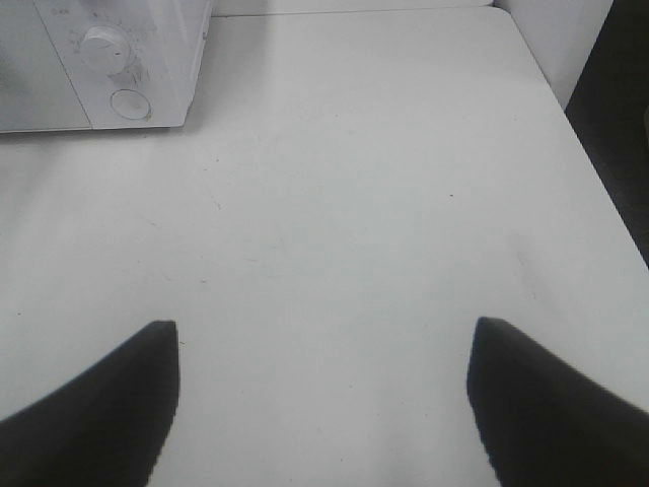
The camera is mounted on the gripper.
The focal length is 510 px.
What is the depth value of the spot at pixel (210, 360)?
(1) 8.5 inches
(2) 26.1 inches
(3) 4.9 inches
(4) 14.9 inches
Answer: 4
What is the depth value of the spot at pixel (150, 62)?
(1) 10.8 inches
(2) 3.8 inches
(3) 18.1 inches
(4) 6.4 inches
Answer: 3
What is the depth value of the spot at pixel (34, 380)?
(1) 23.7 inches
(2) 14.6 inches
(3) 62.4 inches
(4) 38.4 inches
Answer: 2
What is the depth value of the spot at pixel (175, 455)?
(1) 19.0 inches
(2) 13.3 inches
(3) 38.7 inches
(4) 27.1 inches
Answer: 2
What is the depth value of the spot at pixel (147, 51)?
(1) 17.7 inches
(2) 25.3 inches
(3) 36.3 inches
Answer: 1
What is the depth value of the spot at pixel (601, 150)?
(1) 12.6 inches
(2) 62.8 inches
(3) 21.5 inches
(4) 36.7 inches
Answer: 2
